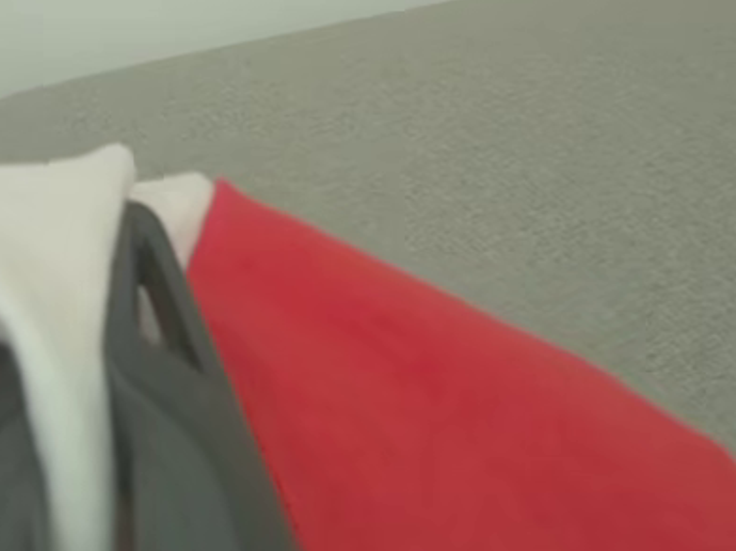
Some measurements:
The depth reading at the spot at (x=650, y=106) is 47.8 cm.
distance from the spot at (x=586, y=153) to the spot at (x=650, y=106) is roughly 6.1 cm
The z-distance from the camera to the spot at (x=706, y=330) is 34.8 cm.
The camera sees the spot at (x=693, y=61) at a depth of 52.4 cm.
